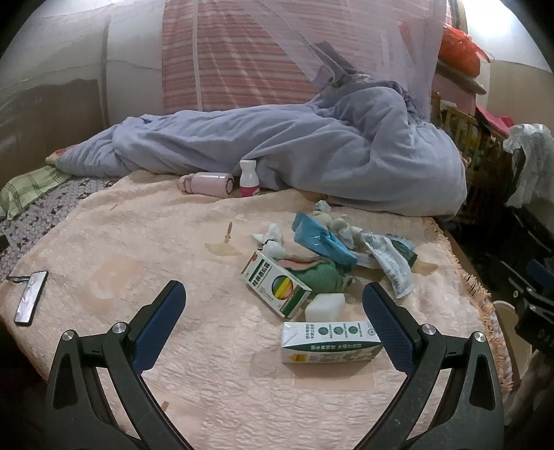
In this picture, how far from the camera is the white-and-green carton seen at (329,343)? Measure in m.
0.195m
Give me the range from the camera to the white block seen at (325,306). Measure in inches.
9.9in
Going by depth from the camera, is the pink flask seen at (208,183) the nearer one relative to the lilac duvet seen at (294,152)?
no
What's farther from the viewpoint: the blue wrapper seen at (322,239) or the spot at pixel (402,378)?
the blue wrapper seen at (322,239)
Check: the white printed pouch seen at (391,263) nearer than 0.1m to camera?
no
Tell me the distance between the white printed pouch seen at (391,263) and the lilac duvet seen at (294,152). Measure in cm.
30.3cm
